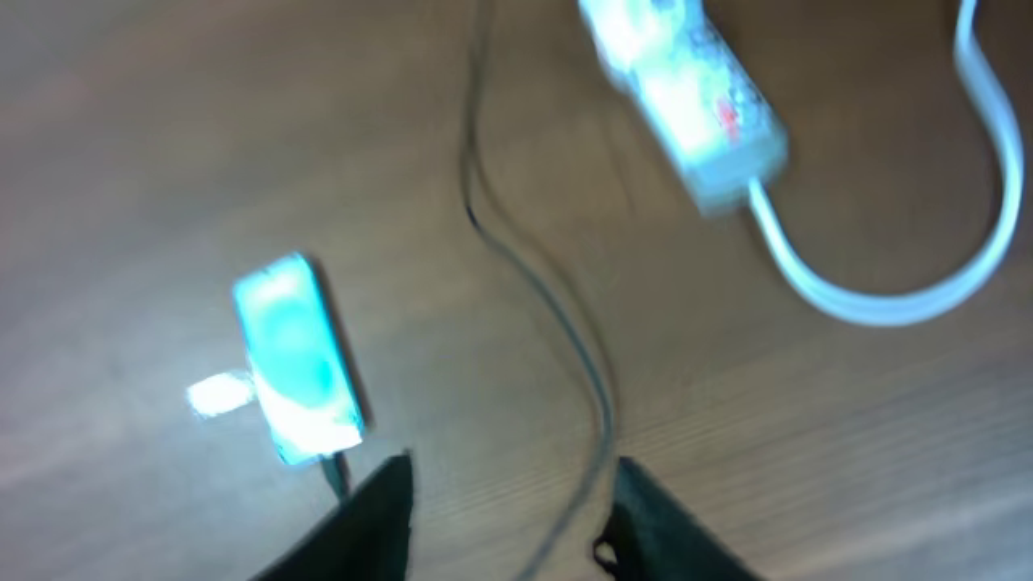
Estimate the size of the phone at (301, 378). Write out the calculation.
Actual size ≈ 15.4 cm
Edge pixels: (264, 268), (326, 453)
Size in the image = √((326 - 264)² + (453 - 268)²) = 195 px
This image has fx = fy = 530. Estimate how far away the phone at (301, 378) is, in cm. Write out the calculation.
Depth = focal length × actual size / size in the image = 530 × 15.4 / 195 = 41.9 cm
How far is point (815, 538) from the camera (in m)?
0.308
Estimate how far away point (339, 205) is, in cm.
42.4
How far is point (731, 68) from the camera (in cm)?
36.4
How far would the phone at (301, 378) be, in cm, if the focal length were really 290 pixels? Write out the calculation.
Depth = focal length × actual size / size in the image = 290 × 15.4 / 195 = 22.9 cm
